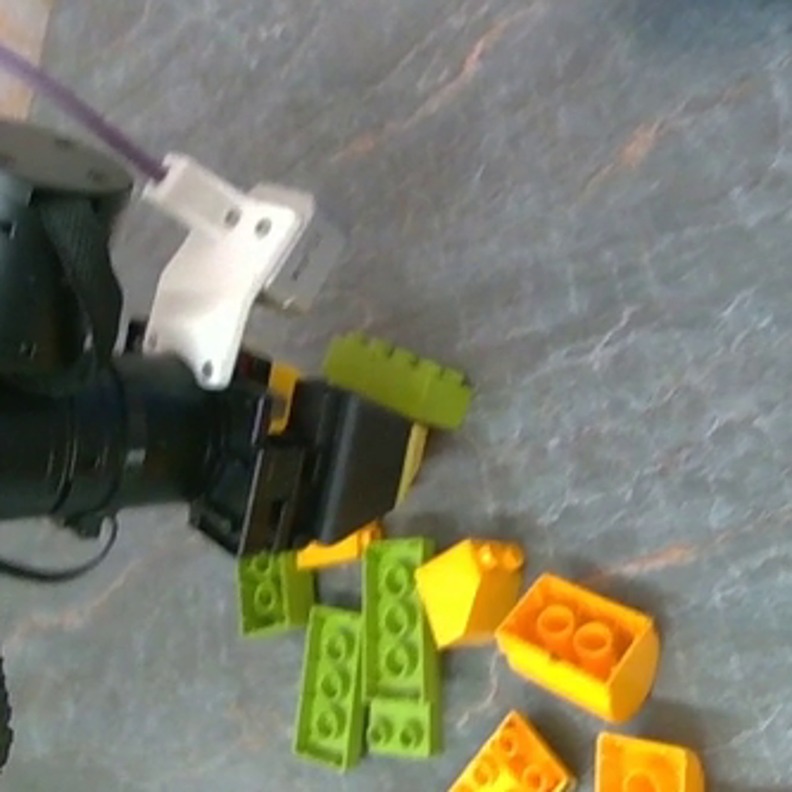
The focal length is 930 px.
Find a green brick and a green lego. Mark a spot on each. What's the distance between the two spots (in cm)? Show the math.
Green brick: pixel (329, 719), depth ≈ 40.8 cm
Green lego: pixel (419, 391), depth ≈ 39.5 cm
Offset across the image ≈ 15.1 cm
Depth offset = 40.8 - 39.5 = 1.3 cm
Straight-line distance = √(offset across the image² + depth offset²) = √(15.1² + 1.3²) = 15.2 cm
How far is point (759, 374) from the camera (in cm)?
34.0
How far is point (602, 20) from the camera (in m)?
0.42
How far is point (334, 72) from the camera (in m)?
0.53
